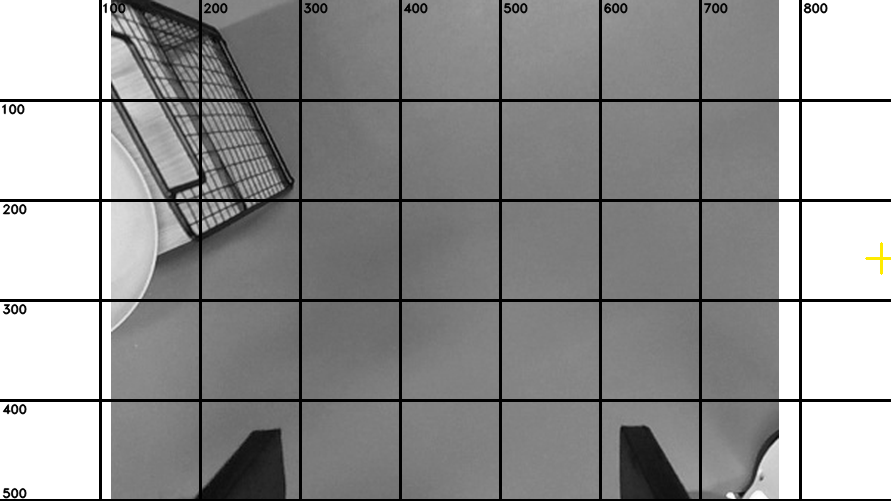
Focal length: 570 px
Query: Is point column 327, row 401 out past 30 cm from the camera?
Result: yes
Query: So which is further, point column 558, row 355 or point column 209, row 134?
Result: point column 558, row 355
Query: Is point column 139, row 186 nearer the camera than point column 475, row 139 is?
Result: yes
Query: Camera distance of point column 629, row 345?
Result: 61.6 cm
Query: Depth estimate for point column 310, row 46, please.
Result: 53.0 cm
